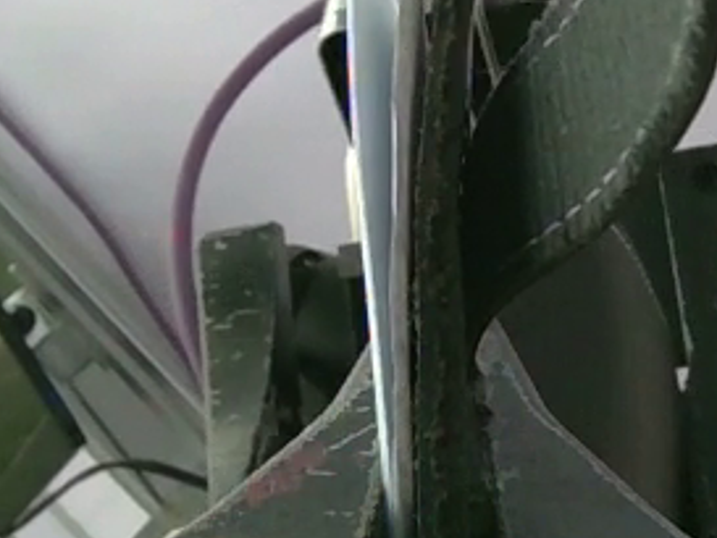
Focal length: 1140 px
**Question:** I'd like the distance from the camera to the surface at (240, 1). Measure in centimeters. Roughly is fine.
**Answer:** 70 cm

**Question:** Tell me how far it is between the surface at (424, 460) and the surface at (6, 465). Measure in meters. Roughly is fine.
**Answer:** 0.70 m

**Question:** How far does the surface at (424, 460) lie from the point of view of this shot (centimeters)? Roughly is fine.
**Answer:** 9 cm

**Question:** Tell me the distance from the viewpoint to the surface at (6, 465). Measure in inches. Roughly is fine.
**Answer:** 30 in

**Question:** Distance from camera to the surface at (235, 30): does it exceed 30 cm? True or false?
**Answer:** True

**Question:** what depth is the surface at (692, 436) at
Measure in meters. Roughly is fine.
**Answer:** 0.21 m

